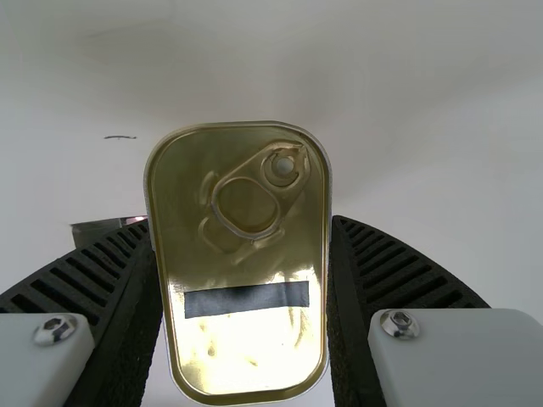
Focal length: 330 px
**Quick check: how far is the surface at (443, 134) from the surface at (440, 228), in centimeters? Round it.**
6 cm.

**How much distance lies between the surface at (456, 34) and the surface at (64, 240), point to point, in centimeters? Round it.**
30 cm.

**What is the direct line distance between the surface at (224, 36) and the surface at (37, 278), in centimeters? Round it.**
18 cm.

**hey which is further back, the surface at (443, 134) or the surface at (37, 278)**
The surface at (443, 134).

